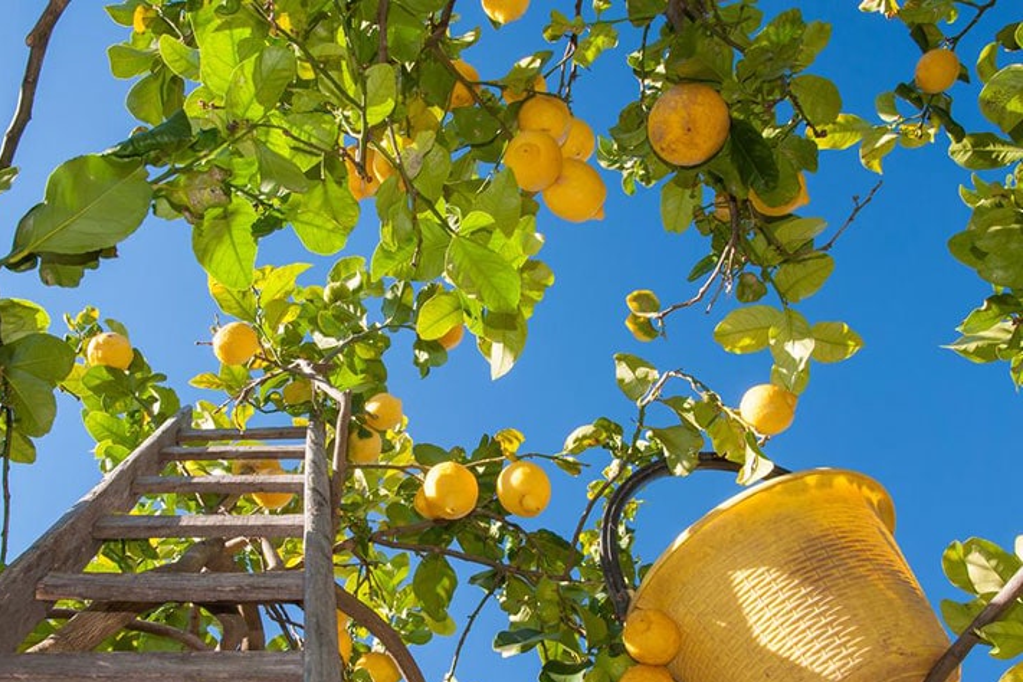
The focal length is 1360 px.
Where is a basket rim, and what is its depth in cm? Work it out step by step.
Location: (769, 485)
Endpoints: (642, 580), (878, 482)
Size in pixels = sqrt((878 - 642)^2 + (580 - 482)^2) = 256 px
Actual size: about 28.0 cm
Depth = focal length * actual size / size in pixels = 1360 * 28.0 / 256 = 148.8 cm
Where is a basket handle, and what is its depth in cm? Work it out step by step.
Location: (617, 515)
Endpoints: (602, 564), (707, 452)
Size in pixels = sqrt((707 - 602)^2 + (564 - 452)^2) = 154 px
Actual size: about 18.0 cm
Depth = focal length * actual size / size in pixels = 1360 * 18.0 / 154 = 159.0 cm
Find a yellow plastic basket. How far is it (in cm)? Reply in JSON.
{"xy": [799, 625], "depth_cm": 138.6}
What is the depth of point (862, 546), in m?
1.443
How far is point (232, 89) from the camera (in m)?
1.183
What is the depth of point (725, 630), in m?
1.436
